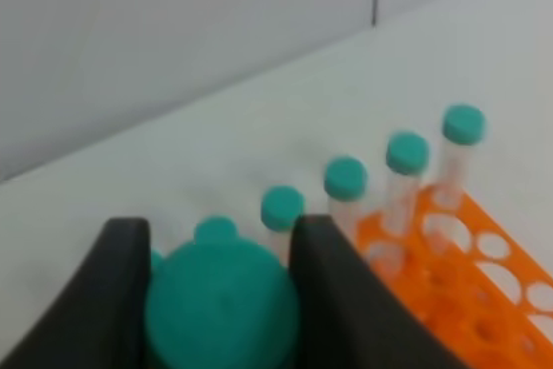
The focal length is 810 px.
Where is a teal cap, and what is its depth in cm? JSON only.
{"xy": [462, 120], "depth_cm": 41.8}
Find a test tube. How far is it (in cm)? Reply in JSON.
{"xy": [346, 174], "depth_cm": 38.8}
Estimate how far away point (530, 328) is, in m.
0.43
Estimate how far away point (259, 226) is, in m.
0.51
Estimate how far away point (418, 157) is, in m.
0.40
